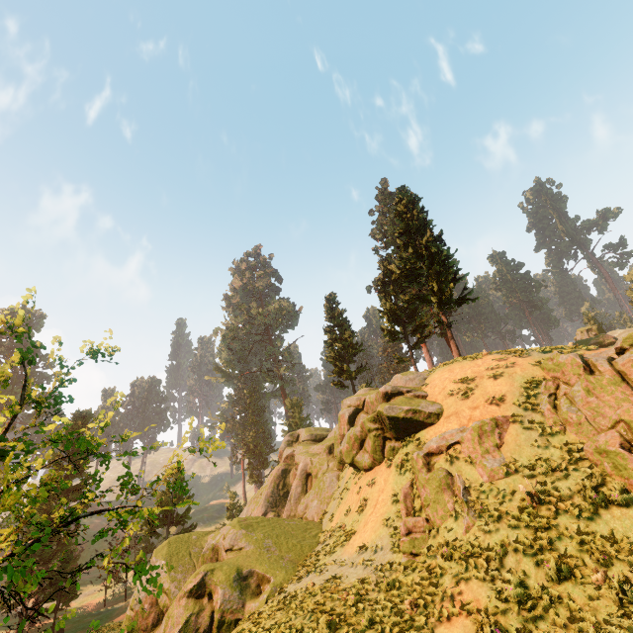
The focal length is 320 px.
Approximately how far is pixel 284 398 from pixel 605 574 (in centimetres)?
6414

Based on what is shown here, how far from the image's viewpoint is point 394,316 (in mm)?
33812

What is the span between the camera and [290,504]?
26656mm

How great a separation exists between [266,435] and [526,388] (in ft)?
189

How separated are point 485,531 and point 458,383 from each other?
7384 millimetres

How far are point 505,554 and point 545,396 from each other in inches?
255

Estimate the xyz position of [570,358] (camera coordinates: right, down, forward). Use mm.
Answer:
(10458, 1733, 13047)

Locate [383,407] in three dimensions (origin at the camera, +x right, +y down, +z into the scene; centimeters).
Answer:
(355, 486, 1681)

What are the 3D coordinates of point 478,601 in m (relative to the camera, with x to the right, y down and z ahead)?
(4.45, 7.85, 8.71)

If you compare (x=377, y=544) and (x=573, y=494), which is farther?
(x=377, y=544)

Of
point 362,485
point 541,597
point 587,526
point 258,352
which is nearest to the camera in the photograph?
point 541,597

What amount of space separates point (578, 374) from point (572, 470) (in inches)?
157

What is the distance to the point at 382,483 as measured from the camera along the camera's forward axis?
16.1 metres

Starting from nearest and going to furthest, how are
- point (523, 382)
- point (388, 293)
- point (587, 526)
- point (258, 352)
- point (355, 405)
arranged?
point (587, 526)
point (523, 382)
point (355, 405)
point (388, 293)
point (258, 352)

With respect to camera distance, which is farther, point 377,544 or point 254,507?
point 254,507

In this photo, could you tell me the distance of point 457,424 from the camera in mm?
14500

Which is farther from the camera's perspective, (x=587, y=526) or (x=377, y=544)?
(x=377, y=544)

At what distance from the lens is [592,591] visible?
24.6ft

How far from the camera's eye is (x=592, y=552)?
27.0 ft

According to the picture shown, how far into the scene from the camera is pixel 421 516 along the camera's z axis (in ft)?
41.6

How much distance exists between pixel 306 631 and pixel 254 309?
201 feet

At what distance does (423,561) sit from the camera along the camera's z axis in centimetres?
1109

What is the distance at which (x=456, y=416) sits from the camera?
14.9 meters
